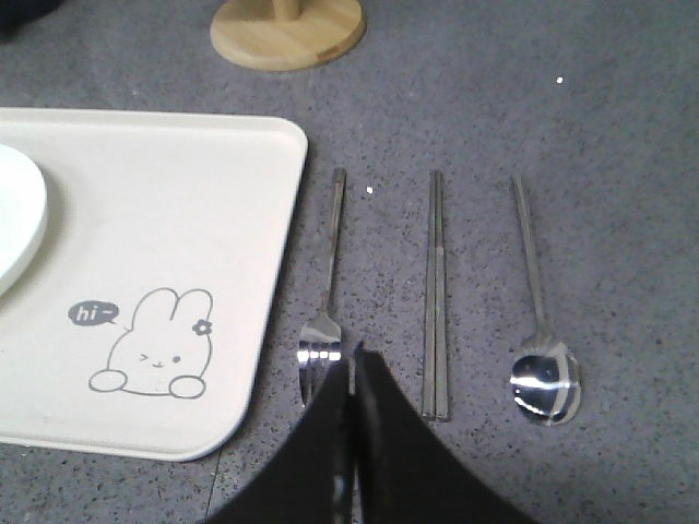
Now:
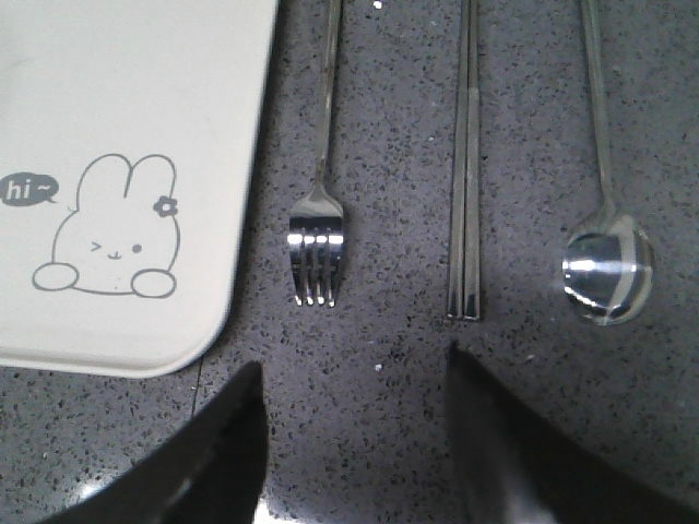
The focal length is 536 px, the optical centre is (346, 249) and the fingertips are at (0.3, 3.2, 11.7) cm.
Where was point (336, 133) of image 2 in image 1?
[337, 276]
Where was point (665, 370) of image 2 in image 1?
[598, 463]
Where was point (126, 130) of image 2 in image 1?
[177, 271]
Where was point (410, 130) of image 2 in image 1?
[393, 275]
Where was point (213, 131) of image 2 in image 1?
[244, 273]
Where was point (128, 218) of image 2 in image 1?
[171, 336]
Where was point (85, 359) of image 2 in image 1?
[126, 447]
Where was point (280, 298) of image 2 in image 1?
[288, 401]
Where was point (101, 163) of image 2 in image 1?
[154, 294]
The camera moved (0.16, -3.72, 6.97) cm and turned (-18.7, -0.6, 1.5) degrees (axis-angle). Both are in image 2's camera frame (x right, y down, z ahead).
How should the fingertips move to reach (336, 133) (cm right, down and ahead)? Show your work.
In image 1: (337, 276)
Lens distortion: small
Corrected for the turn = (337, 276) rotated by (18.7, 0.6, -1.5) degrees = (341, 97)
Parallax in y = 97 − 133 = -36 px
Pixels from centre = 97 − 249 = -152 px
Depth = (focal length × move down − pixels from centre × move ahead) ÷ parallax = (536 × (-3.72) − (-152) × 6.97) ÷ (-36) = (-1993.92 − (-1059.44)) ÷ (-36) = -934.48 ÷ (-36) = 26.0 cm
Right of the camera = (x − centre x) × depth ÷ focal length = (336 − 346) × 26.0 ÷ 536 = -0.5 cm
Down from the camera = (y − centre y) × depth ÷ focal length = (133 − 249) × 26.0 ÷ 536 = -5.6 cm
Offset = (right, down, depth) − fingertips = (-0.5, -5.6, 26.0) − (0.3, 3.2, 11.7) = (-0.8, -8.8, 14.3) cm
If I closed now, would that point be between the fingertips? no
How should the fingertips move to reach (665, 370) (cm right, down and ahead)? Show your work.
In image 1: (598, 463)
Lens distortion: small
Corrected for the turn = (598, 463) rotated by (18.7, 0.6, -1.5) degrees = (590, 272)
Parallax in y = 272 − 370 = -98 px
Pixels from centre = 272 − 249 = 23 px
Depth = (focal length × move down − pixels from centre × move ahead) ÷ parallax = (536 × (-3.72) − 23 × 6.97) ÷ (-98) = (-1993.92 − 160.31) ÷ (-98) = -2154.23 ÷ (-98) = 22.0 cm
Right of the camera = (x − centre x) × depth ÷ focal length = (665 − 346) × 22.0 ÷ 536 = 13.1 cm
Down from the camera = (y − centre y) × depth ÷ focal length = (370 − 249) × 22.0 ÷ 536 = 5.0 cm
Offset = (right, down, depth) − fingertips = (13.1, 5.0, 22.0) − (0.3, 3.2, 11.7) = (12.8, 1.8, 10.3) cm
If I closed now, would that point be between the fingertips? no
